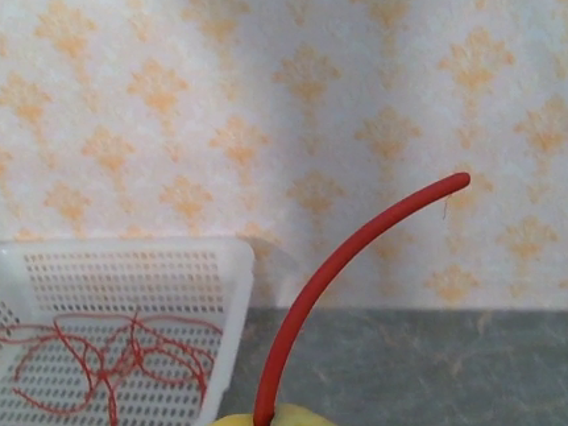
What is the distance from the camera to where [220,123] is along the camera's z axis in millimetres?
508

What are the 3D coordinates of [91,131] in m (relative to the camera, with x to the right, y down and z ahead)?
(-0.197, -0.083, 0.529)

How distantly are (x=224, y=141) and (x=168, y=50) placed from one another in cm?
10.0

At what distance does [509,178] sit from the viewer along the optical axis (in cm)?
50.5

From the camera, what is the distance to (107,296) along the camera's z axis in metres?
0.627

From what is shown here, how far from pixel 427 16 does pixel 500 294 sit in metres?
0.319

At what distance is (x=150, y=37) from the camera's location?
46.7cm

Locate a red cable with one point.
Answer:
(315,288)

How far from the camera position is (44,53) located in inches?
19.15

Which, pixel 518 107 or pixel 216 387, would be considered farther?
pixel 518 107

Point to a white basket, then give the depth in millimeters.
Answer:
(111, 249), 601 millimeters

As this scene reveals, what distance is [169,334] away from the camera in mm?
602

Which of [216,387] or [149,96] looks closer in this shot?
[216,387]

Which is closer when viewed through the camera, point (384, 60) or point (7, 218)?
point (384, 60)

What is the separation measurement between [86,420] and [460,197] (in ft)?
1.456

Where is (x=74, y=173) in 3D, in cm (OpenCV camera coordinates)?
(-23.0, -4.3, 56.2)

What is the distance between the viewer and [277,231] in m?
0.574

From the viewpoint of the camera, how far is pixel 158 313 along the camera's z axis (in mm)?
624

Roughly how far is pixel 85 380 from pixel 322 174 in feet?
1.133
